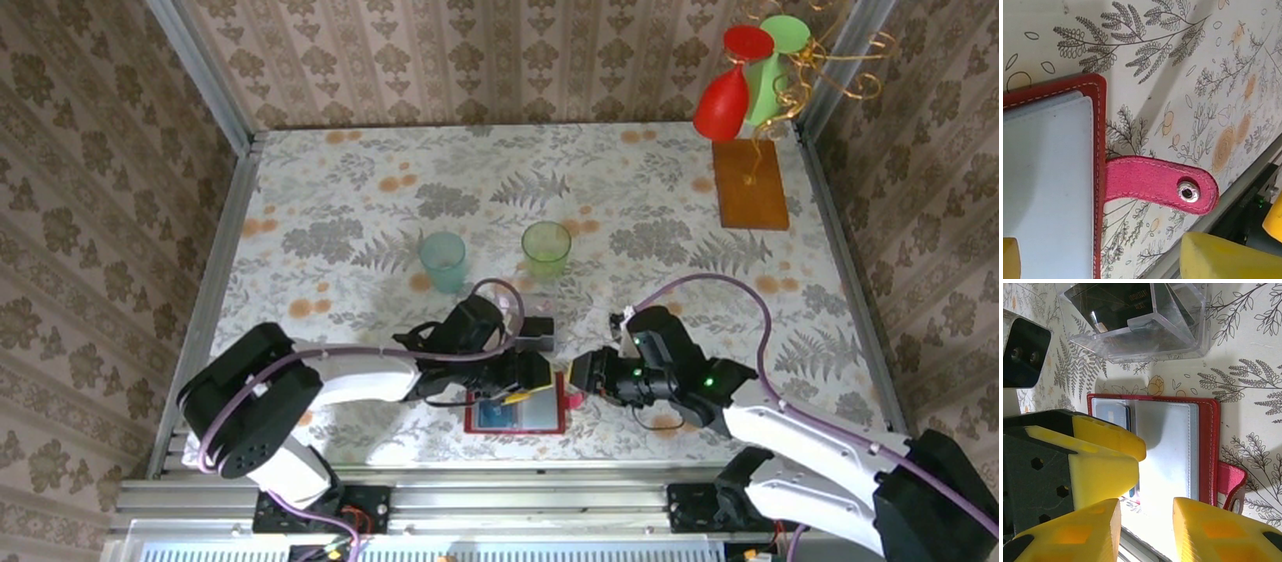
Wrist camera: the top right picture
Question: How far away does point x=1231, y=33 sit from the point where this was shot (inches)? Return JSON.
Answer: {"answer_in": 8.7}

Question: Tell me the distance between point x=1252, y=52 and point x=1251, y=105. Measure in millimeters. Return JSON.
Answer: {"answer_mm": 55}

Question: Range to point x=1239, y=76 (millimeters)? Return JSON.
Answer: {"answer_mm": 258}

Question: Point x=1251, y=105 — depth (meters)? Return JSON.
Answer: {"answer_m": 0.303}

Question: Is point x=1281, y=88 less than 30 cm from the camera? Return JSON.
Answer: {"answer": false}

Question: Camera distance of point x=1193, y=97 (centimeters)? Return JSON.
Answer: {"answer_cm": 20.2}

